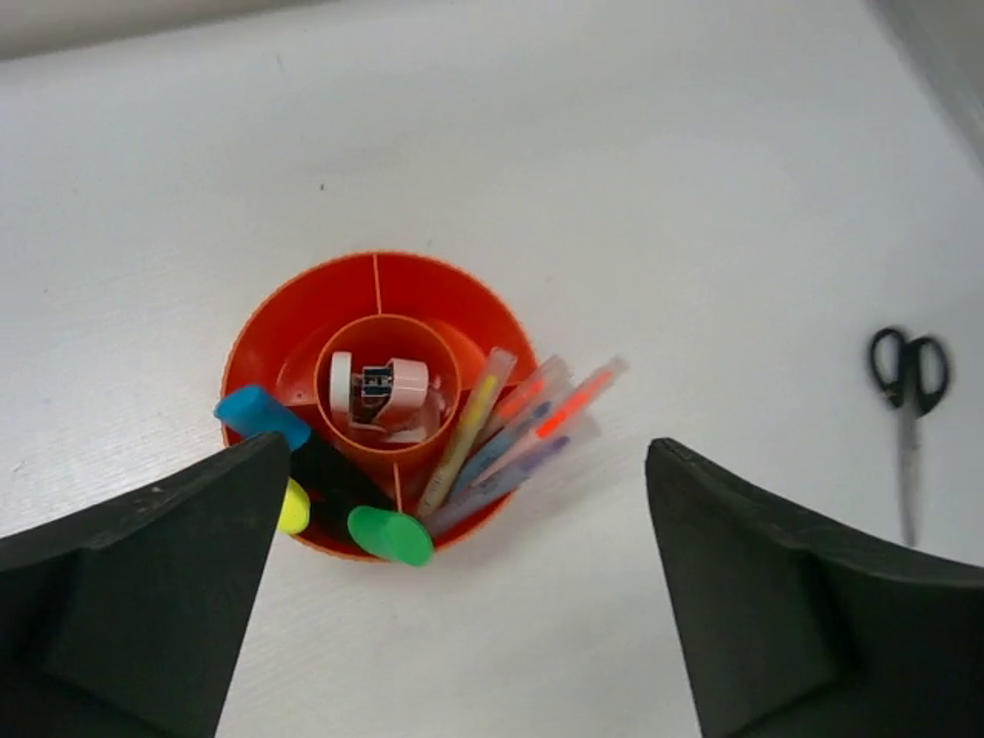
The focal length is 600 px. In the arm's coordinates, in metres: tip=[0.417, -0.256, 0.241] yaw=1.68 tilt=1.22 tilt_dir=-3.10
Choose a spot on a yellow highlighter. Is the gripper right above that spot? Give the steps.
Yellow highlighter: at (500, 362)
Where the gripper would land: (414, 515)
Error right in the image ≈ 0.032 m
Error up in the image ≈ 0.064 m
Image right, in the arm's axes = (cos(yaw), sin(yaw)) = (cos(1.68), sin(1.68)) = (-0.109, 0.994)
Image up, in the arm's axes = (-sin(yaw), cos(yaw)) = (-0.994, -0.109)
Move = error right × image right + error up × image up = 0.032 × (-0.109, 0.994) + 0.064 × (-0.994, -0.109) = (-0.067, 0.025) m
New position = tip + move = (0.417, -0.256) + (-0.067, 0.025) = (0.350, -0.231) m
Distance to move = √((-0.067)² + 0.025²) = 0.072 m
Lined up (within 0.02 m)? 0.072 ≥ 0.02, so no
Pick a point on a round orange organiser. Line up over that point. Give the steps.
Round orange organiser: at (391, 299)
Where the gripper would land: (414, 515)
Error right in the image ≈ -0.018 m
Error up in the image ≈ 0.121 m
Image right, in the arm's axes = (cos(yaw), sin(yaw)) = (cos(1.68), sin(1.68)) = (-0.109, 0.994)
Image up, in the arm's axes = (-sin(yaw), cos(yaw)) = (-0.994, -0.109)
Move = error right × image right + error up × image up = -0.018 × (-0.109, 0.994) + 0.121 × (-0.994, -0.109) = (-0.118, -0.031) m
New position = tip + move = (0.417, -0.256) + (-0.118, -0.031) = (0.299, -0.287) m
Distance to move = √((-0.118)² + (-0.031)²) = 0.122 m
Lined up to begin with (within 0.02 m)? 0.122 ≥ 0.02, so no
